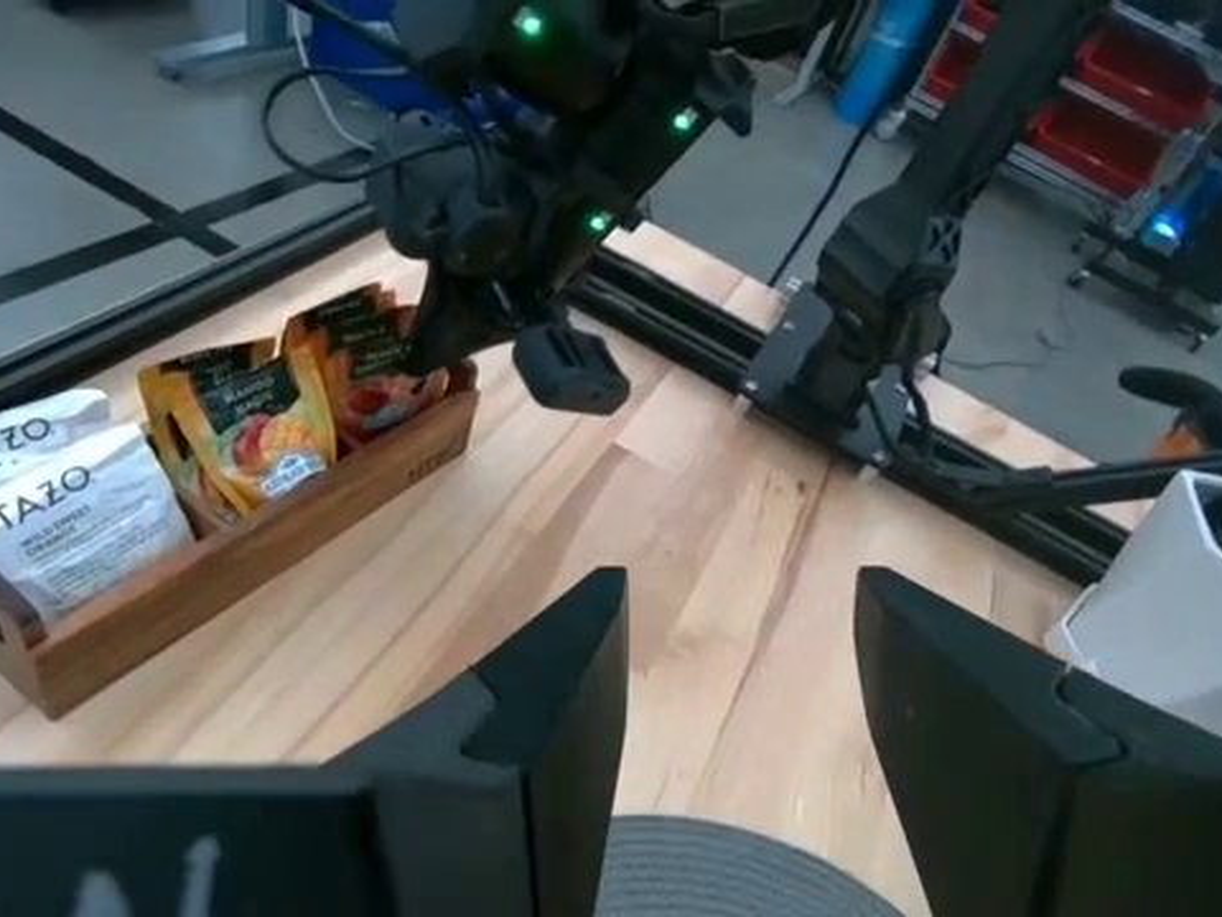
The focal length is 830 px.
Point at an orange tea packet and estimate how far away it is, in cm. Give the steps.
Location: (253, 419)
Edge pixels: (239, 376), (280, 494)
Span in pixels = sqrt((280 - 239)**2 + (494 - 376)**2) = 125 px
Real span ~ 5.7 cm
Distance from the camera = focal length * real span / span in pixels = 830 * 5.7 / 125 = 37.8 cm
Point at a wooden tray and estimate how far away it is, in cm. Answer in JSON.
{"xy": [62, 658], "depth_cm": 30.7}
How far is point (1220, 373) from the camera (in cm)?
334.5
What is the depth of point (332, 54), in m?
2.61
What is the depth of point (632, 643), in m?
0.44
